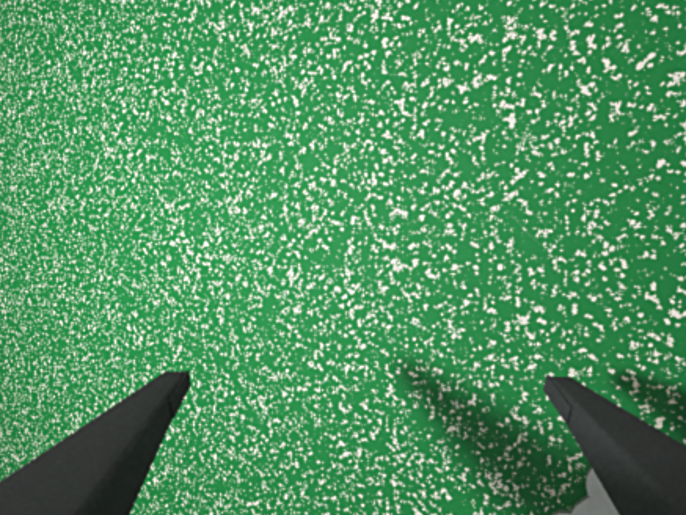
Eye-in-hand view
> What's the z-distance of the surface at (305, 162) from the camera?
0.211 m
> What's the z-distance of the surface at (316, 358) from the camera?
0.215 m
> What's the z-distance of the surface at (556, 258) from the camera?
0.160 m
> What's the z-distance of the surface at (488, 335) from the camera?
0.173 m
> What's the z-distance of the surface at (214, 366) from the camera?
0.250 m
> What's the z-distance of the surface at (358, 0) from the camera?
0.192 m
